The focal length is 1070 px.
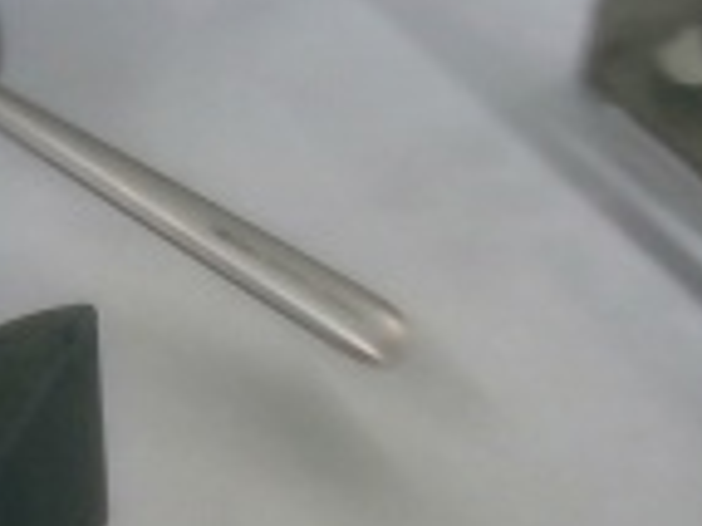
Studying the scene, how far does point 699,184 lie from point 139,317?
128 mm

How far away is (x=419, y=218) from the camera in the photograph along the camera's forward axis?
0.779 ft

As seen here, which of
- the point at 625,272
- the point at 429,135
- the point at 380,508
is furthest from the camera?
the point at 429,135

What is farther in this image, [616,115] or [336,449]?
[616,115]

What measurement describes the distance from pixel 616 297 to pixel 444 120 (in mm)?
61

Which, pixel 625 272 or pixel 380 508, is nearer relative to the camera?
pixel 380 508

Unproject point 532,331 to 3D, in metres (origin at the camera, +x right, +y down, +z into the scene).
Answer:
(0.037, 0.014, 0.220)

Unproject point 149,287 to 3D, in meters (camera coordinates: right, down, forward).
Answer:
(-0.043, 0.005, 0.224)

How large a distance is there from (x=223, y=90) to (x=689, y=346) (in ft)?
0.403

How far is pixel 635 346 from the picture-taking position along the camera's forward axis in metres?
0.218

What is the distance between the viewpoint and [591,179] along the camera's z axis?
0.245 m

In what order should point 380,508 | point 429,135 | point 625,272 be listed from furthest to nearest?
point 429,135, point 625,272, point 380,508

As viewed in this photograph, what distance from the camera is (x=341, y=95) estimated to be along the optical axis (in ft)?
0.850

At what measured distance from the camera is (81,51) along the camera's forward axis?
0.267m

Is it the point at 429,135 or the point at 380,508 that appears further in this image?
the point at 429,135

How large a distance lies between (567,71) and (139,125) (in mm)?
105

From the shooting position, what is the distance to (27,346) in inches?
3.51

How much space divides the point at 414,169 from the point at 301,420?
0.069 m

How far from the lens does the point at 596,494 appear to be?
0.198 meters

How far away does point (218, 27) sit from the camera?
0.273 meters

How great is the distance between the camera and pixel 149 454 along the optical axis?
201 millimetres

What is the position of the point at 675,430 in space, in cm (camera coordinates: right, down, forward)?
(6.2, 3.2, 20.7)

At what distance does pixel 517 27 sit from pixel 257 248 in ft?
0.350
